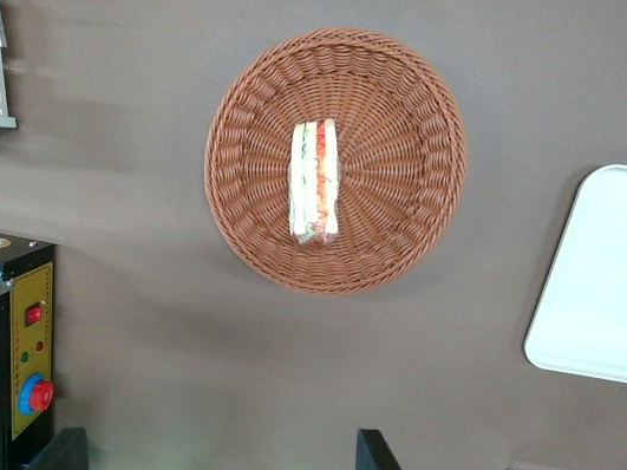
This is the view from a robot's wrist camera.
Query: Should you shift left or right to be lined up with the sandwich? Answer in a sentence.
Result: The sandwich is positioned to the gripper's right.
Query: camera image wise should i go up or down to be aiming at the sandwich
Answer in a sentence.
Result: Aiming the end effector at the sandwich requires, in the camera image, a move up.
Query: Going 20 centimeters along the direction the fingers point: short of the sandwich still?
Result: Yes
